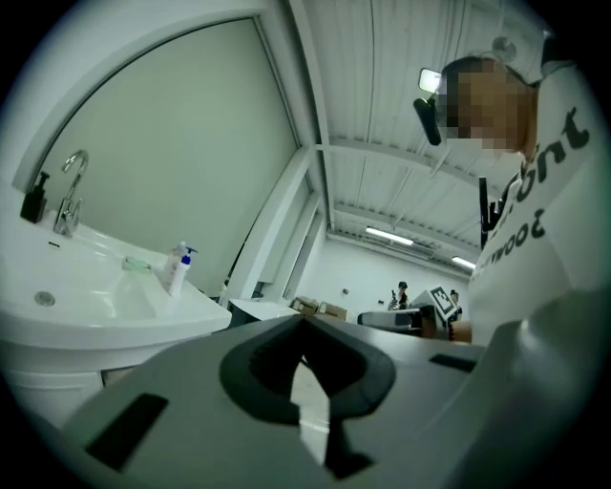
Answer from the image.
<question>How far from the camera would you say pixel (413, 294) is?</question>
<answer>316 centimetres</answer>
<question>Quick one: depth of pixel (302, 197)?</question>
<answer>222 centimetres</answer>
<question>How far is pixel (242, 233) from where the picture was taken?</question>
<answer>131 centimetres</answer>
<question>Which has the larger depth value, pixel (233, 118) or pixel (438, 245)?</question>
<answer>pixel (438, 245)</answer>
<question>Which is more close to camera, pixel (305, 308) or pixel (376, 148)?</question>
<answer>pixel (376, 148)</answer>
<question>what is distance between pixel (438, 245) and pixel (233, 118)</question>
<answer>434 centimetres</answer>
